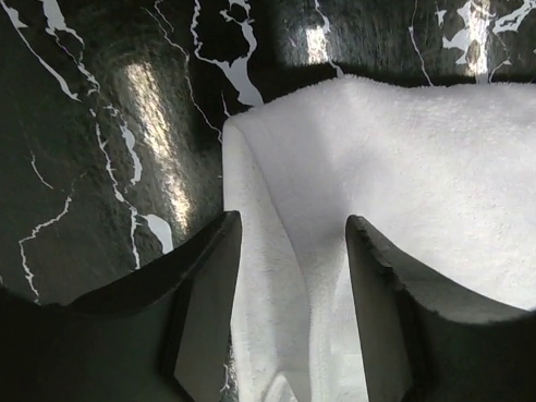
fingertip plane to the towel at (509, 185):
3.5 centimetres
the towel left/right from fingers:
9.6 centimetres right
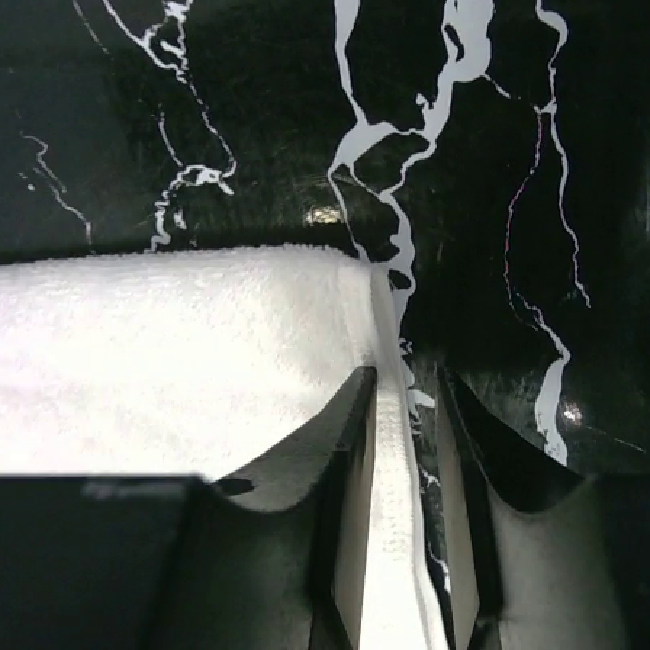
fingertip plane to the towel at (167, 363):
1.3 centimetres
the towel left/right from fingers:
6.9 centimetres left
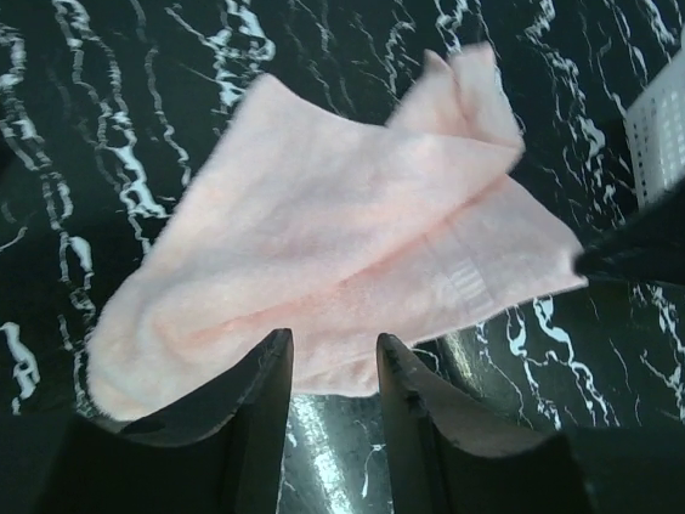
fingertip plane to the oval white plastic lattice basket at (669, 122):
31.0 centimetres
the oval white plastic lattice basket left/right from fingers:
30.0 centimetres right
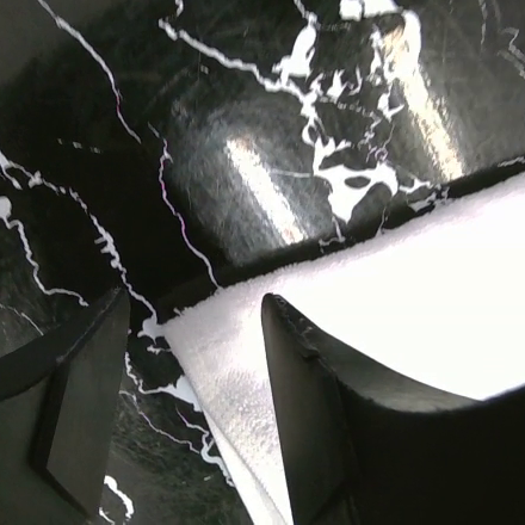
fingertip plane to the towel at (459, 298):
1.9 centimetres
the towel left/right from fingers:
10.3 centimetres right
